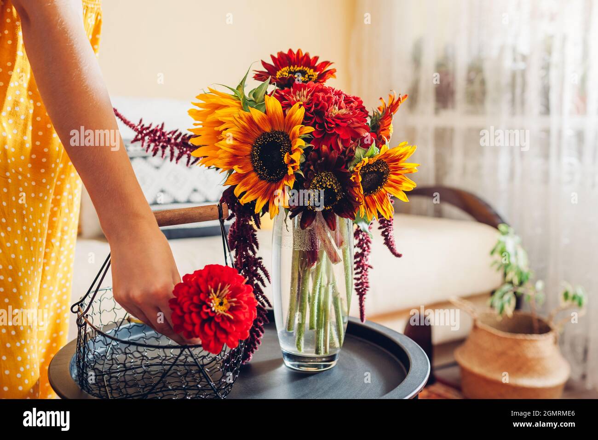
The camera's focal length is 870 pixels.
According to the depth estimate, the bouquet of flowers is 3.8 feet from the camera.
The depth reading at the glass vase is 4.1 feet.
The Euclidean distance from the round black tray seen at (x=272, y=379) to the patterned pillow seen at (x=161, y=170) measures 4.5 feet.
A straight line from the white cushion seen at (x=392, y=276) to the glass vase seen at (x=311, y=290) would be 4.3 feet long.
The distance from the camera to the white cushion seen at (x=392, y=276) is 8.4 feet.
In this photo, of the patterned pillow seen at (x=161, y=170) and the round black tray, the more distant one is the patterned pillow.
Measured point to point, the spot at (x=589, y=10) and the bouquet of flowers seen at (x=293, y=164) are 6.0 feet apart.
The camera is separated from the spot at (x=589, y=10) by 8.7 feet.
